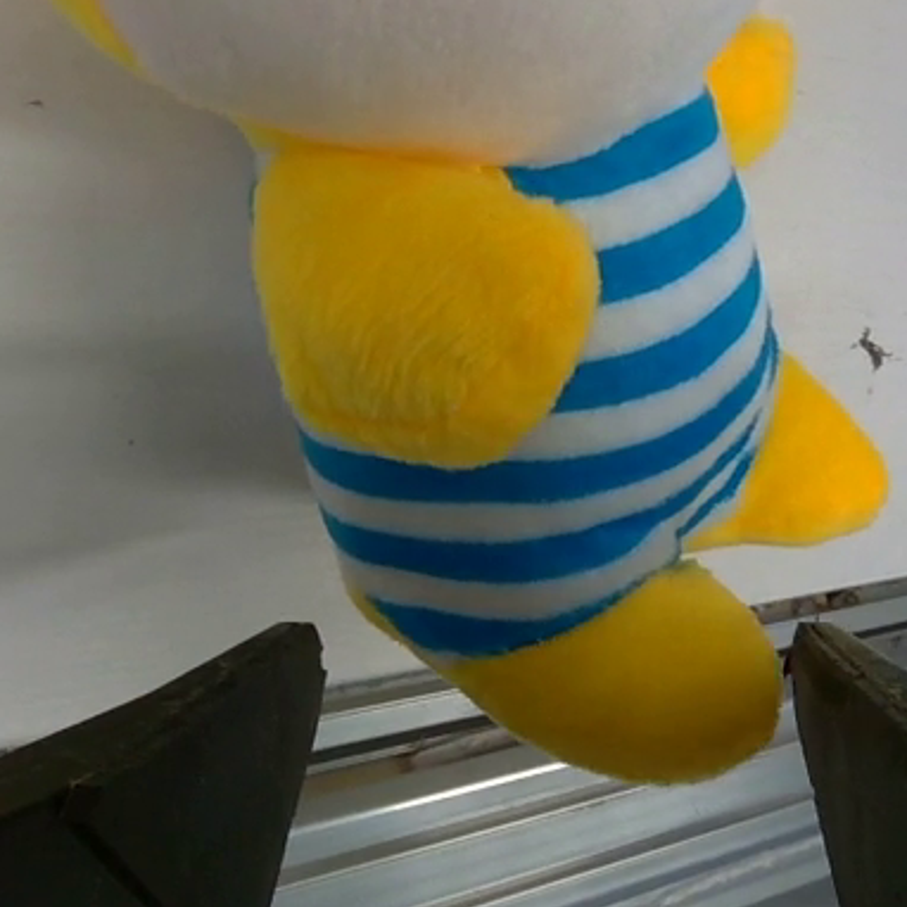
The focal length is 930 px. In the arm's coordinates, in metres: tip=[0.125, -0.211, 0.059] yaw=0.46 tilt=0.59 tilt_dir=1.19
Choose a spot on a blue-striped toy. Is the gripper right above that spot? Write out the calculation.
Blue-striped toy: at (587, 117)
Going straight down, the gripper lands at: (554, 641)
Offset right in the image ≈ -0.005 m (measured in the arm's xy plane; from this camera angle, the point appears right of the landing spot)
Offset up in the image ≈ 0.080 m
Image right, in the arm's axes = (cos(yaw), sin(yaw)) = (cos(0.46), sin(0.46)) = (0.896, 0.444)
Image up, in the arm's axes = (-sin(yaw), cos(yaw)) = (-0.444, 0.896)
Move = offset right · image right + offset up · image up = -0.005 · (0.896, 0.444) + 0.080 · (-0.444, 0.896) = (-0.040, 0.069) m
New position = tip + move = (0.125, -0.211) + (-0.040, 0.069) = (0.085, -0.142) m
Distance to move = √((-0.040)² + 0.069²) = 0.080 m
Lined up (within 0.02 m)? 0.080 ≥ 0.02, so no
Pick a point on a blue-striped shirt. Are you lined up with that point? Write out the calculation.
Blue-striped shirt: at (480, 561)
Going straight down, the gripper lands at: (554, 641)
Offset right in the image ≈ -0.018 m
Offset up in the image ≈ 0.030 m
Image right, in the arm's axes = (cos(yaw), sin(yaw)) = (cos(0.46), sin(0.46)) = (0.896, 0.444)
Image up, in the arm's axes = (-sin(yaw), cos(yaw)) = (-0.444, 0.896)
Move = offset right · image right + offset up · image up = -0.018 · (0.896, 0.444) + 0.030 · (-0.444, 0.896) = (-0.029, 0.019) m
New position = tip + move = (0.125, -0.211) + (-0.029, 0.019) = (0.096, -0.192) m
Distance to move = √((-0.029)² + 0.019²) = 0.035 m
Lined up (within 0.02 m)? 0.035 ≥ 0.02, so no
